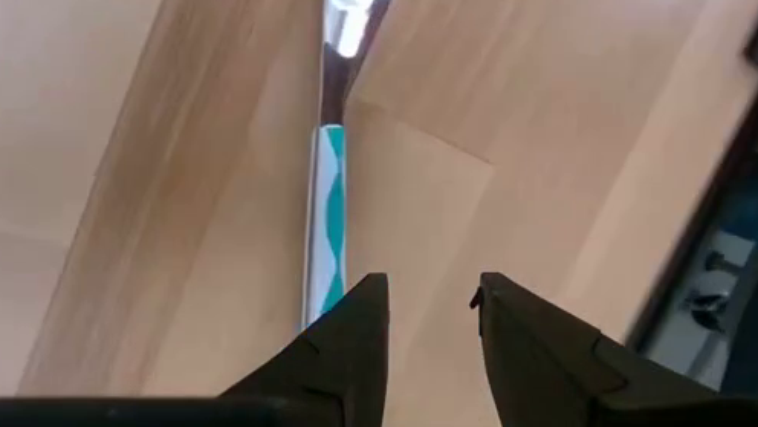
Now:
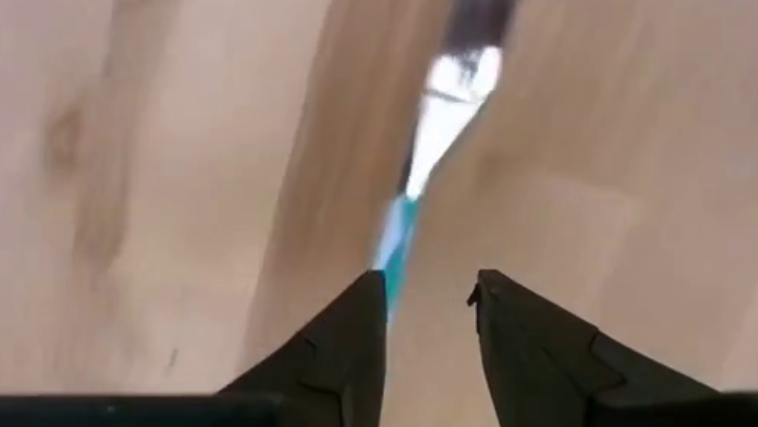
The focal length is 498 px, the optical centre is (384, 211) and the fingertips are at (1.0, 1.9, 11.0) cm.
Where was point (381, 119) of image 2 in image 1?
[248, 47]
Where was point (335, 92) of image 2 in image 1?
[198, 3]
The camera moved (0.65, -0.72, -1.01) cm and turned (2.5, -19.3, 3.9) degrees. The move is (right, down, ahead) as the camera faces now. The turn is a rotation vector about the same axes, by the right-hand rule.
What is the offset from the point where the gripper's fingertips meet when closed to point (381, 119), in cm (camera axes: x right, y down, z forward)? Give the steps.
Same point in image 1: (248, 47)
Lens distortion: small
With the camera's turn undone = (248, 47) rotated by (-2.5, 19.3, -3.9) degrees = (410, 80)
Disparity in y = 80 - 119 = -39 px
Pixels from centre = 80 - 211 = -131 px
Depth = (focal length · move down - pixels from centre · move ahead) / disparity = (498 · (-0.72) - (-131) · (-1.01)) / (-39) = (-358.56 - 132.31) / (-39) = -490.87 / (-39) = 12.6 cm
Right of the camera = (x - centre x) · depth / focal length = (381 - 384) · 12.6 / 498 = -0.1 cm
Down from the camera = (y - centre y) · depth / focal length = (119 - 211) · 12.6 / 498 = -2.3 cm
From the fingertips = (right, down, depth) - fingertips = (-0.1, -2.3, 12.6) - (1.0, 1.9, 11.0) = (-1.1, -4.2, 1.6) cm
Would closing now pinch that exact spot? no
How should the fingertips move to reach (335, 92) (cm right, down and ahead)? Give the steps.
Same point in image 1: (198, 3)
Lens distortion: small
With the camera's turn undone = (198, 3) rotated by (-2.5, 19.3, -3.9) degrees = (363, 48)
Disparity in y = 48 - 92 = -44 px
Pixels from centre = 48 - 211 = -163 px
Depth = (focal length · move down - pixels from centre · move ahead) / disparity = (498 · (-0.72) - (-163) · (-1.01)) / (-44) = (-358.56 - 164.63) / (-44) = -523.19 / (-44) = 11.9 cm
Right of the camera = (x - centre x) · depth / focal length = (335 - 384) · 11.9 / 498 = -1.2 cm
Down from the camera = (y - centre y) · depth / focal length = (92 - 211) · 11.9 / 498 = -2.8 cm
From the fingertips = (right, down, depth) - fingertips = (-1.2, -2.8, 11.9) - (1.0, 1.9, 11.0) = (-2.2, -4.7, 0.9) cm
Would closing now pinch that exact spot? no
